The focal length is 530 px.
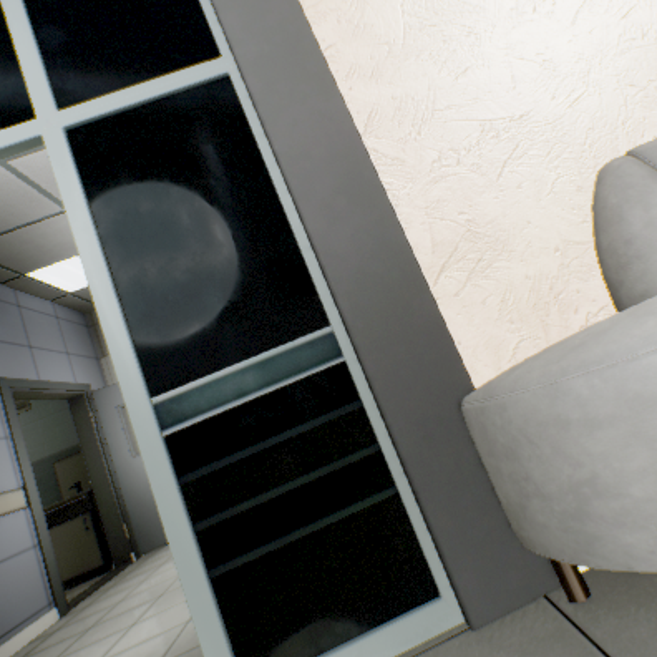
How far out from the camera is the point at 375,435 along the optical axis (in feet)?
5.74

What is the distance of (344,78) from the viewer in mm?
1839

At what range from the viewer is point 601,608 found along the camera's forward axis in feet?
4.52

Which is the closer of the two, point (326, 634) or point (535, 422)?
point (535, 422)

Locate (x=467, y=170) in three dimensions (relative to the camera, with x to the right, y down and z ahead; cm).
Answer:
(49, -56, 178)

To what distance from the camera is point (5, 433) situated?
5.18m

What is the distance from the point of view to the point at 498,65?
1.83m

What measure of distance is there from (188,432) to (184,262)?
559mm

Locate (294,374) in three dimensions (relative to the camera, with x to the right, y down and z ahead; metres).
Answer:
(-0.10, 0.14, 1.77)

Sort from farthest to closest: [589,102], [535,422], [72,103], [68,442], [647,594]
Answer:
1. [68,442]
2. [72,103]
3. [589,102]
4. [647,594]
5. [535,422]

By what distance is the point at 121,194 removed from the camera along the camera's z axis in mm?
1884

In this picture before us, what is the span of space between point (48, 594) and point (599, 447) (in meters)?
5.27

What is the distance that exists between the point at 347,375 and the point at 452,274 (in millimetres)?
482

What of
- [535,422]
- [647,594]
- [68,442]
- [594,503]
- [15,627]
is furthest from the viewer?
[68,442]

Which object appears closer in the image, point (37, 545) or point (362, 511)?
point (362, 511)

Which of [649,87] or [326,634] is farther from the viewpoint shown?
[649,87]

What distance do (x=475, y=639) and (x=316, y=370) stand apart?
0.87 m

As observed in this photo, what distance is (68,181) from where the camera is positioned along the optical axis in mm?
1866

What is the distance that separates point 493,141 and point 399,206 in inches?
16.7

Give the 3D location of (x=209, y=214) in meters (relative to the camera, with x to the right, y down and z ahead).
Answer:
(-0.41, -0.41, 1.86)

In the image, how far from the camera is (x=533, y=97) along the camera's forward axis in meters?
1.81

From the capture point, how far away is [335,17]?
1.87 m

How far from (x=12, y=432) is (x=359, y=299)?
15.5 feet
